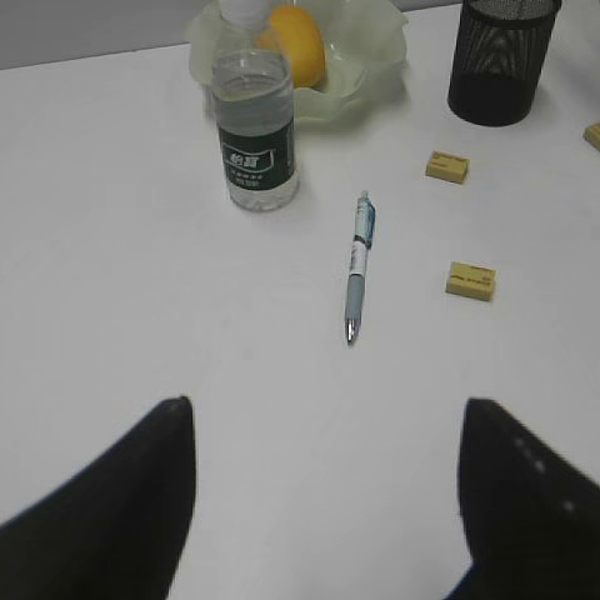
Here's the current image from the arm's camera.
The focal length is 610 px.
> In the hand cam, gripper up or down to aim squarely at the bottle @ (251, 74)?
Up
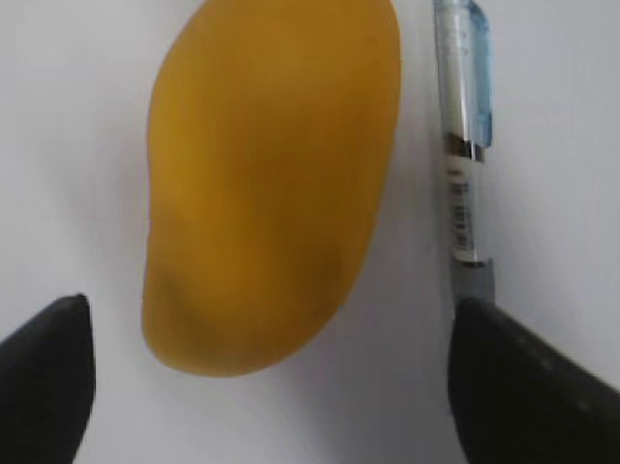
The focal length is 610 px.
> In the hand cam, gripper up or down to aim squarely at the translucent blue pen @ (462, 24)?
Up
